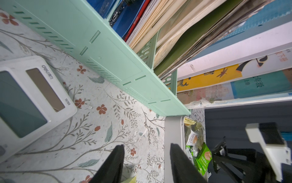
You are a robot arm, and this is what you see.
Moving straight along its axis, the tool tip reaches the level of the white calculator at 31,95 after 1.3 inches.
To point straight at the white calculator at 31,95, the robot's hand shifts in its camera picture up.
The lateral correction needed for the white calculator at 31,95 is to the left.
